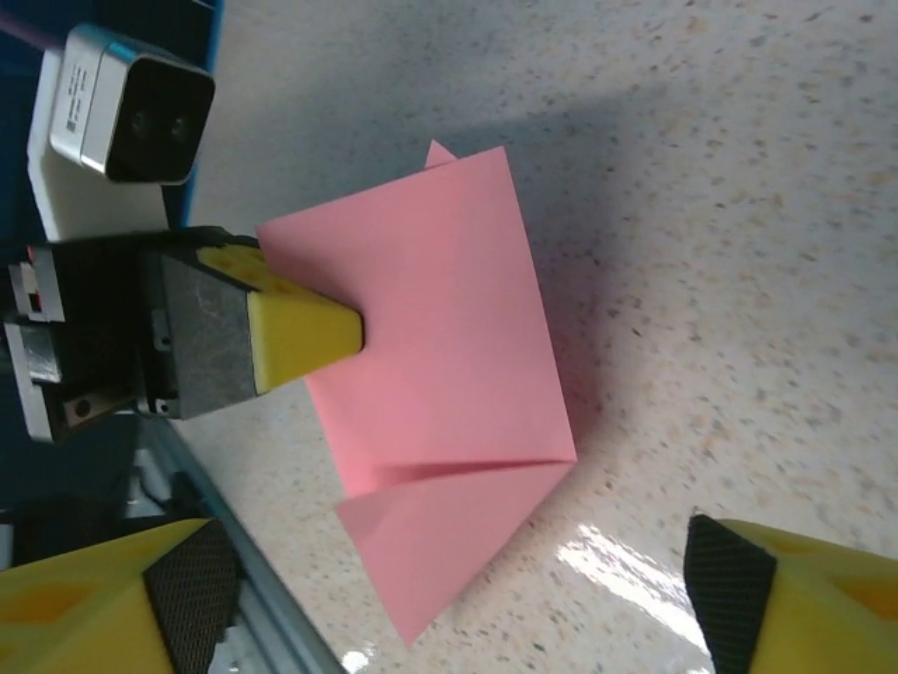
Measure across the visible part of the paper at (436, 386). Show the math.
Physical size ≈ 14.0 cm
Edges: (379, 187), (487, 562)
Size in pixels = √((487 − 379)² + (562 − 187)²) = 390 px
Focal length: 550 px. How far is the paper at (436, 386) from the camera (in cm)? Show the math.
Depth = focal length × physical size / size in pixels = 550 × 14.0 / 390 = 19.7 cm
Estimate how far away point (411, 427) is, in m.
0.201
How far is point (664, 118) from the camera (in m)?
0.190
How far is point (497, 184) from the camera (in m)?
0.169
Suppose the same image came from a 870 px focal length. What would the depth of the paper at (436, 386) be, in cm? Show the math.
Depth = focal length × physical size / size in pixels = 870 × 14.0 / 390 = 31.2 cm
